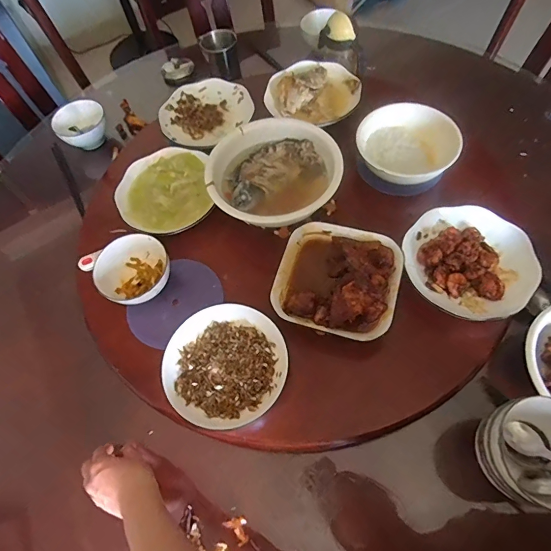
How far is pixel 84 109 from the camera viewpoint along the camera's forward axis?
0.843 m

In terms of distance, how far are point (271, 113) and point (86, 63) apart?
207.2cm

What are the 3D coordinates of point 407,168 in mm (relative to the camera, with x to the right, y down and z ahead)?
(232, -190, 689)

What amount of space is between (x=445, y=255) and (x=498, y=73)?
565 millimetres

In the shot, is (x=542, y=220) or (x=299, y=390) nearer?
(x=299, y=390)

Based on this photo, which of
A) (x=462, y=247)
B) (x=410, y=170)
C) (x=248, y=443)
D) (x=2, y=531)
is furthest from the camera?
(x=2, y=531)

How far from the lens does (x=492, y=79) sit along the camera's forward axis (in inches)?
34.48

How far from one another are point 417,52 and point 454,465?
895 mm

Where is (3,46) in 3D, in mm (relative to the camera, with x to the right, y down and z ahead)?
(-783, -657, 1122)

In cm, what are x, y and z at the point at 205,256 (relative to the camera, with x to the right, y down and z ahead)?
(-12.9, -3.5, 71.6)

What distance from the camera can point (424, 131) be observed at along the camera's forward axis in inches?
27.37

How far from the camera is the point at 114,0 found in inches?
79.26

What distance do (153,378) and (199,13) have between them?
120.2 centimetres

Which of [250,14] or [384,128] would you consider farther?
[250,14]

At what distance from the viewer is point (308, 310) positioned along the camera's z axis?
1.802 feet

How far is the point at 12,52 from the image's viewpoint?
3.744 feet

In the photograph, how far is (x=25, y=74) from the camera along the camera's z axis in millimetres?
1191

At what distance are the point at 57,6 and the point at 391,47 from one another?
1921 millimetres

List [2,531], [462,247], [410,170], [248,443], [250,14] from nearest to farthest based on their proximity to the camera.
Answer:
[248,443] → [462,247] → [410,170] → [250,14] → [2,531]

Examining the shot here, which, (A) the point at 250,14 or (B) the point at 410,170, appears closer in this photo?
(B) the point at 410,170

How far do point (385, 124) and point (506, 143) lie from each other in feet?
0.874

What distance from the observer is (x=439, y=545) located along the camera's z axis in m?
0.836

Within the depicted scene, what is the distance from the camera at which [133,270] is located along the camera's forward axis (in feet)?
2.087
